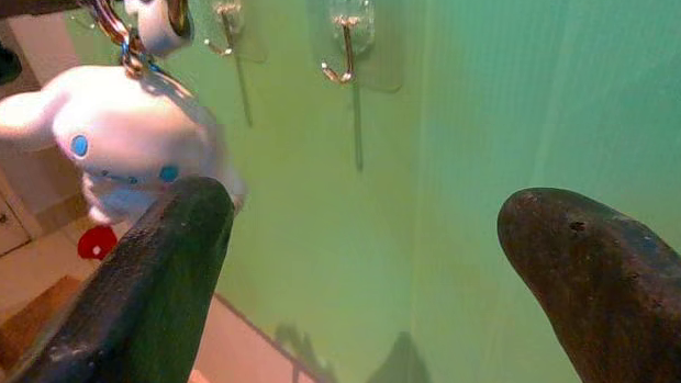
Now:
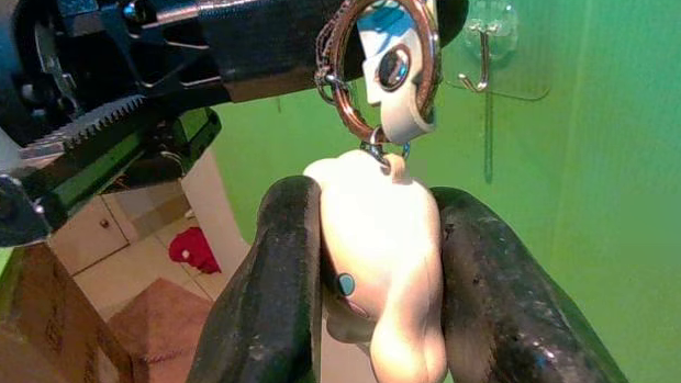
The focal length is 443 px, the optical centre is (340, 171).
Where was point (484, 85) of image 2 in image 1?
[349, 76]
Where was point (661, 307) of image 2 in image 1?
[500, 284]
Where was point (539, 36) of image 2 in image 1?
[392, 30]
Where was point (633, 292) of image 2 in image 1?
[479, 271]
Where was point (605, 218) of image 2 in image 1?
[454, 203]
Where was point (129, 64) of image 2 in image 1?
out of view
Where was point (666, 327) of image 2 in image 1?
[504, 301]
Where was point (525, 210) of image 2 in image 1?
[391, 196]
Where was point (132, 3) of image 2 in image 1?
out of view
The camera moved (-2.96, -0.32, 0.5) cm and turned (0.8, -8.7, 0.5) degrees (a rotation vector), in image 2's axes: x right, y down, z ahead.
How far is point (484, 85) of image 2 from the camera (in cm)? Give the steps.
In image 1: (349, 76)
Lens distortion: small
Corrected for the turn = (349, 76) rotated by (-0.8, 8.7, -0.5) degrees = (416, 81)
Parallax in x = 416 - 484 = -68 px
Pixels from centre = 416 - 340 = 76 px
Depth = (focal length * move right - pixels from centre * move ahead) / parallax = (443 * (-2.96) - 76 * 0.5) / (-68) = (-1311.28 - 38) / (-68) = -1349.28 / (-68) = 19.8 cm
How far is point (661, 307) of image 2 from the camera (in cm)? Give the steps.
In image 1: (500, 284)
Lens distortion: small
Corrected for the turn = (500, 284) rotated by (-0.8, 8.7, -0.5) degrees = (583, 297)
Parallax in x = 583 - 661 = -78 px
Pixels from centre = 583 - 340 = 243 px
Depth = (focal length * move right - pixels from centre * move ahead) / parallax = (443 * (-2.96) - 243 * 0.5) / (-78) = (-1311.28 - 121.5) / (-78) = -1432.78 / (-78) = 18.4 cm
